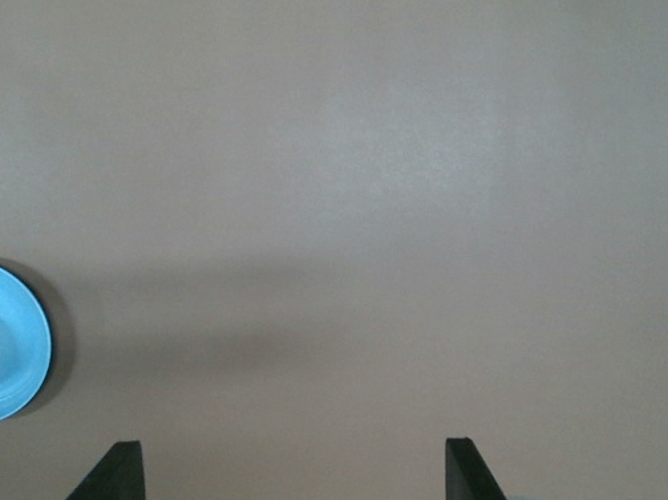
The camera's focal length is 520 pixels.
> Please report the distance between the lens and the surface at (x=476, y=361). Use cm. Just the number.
61.4
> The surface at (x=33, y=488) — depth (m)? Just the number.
0.618
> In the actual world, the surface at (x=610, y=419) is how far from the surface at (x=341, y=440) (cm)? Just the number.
33.0
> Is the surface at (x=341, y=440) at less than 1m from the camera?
yes
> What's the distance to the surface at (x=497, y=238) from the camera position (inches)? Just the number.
23.7
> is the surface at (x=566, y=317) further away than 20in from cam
yes
